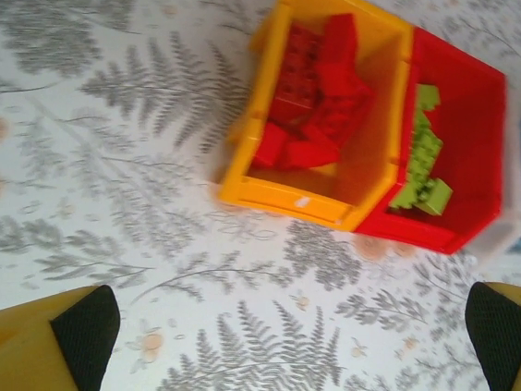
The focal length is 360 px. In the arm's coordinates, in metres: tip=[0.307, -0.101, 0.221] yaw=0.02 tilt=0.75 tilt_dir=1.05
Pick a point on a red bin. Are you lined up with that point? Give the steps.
Red bin: at (470, 123)
Going straight down, the gripper lands at: (174, 258)
Gap right in the image ≈ 0.276 m
Gap up in the image ≈ 0.125 m
Image right, in the arm's axes = (cos(yaw), sin(yaw)) = (cos(0.02), sin(0.02)) = (1.000, 0.020)
Image up, in the arm's axes = (-sin(yaw), cos(yaw)) = (-0.020, 1.000)
Move = gap right × image right + gap up × image up = 0.276 × (1.000, 0.020) + 0.125 × (-0.020, 1.000) = (0.274, 0.131) m
New position = tip + move = (0.307, -0.101) + (0.274, 0.131) = (0.581, 0.030) m
Distance to move = √(0.274² + 0.131²) = 0.304 m
Lined up (within 0.02 m)? 0.304 ≥ 0.02, so no
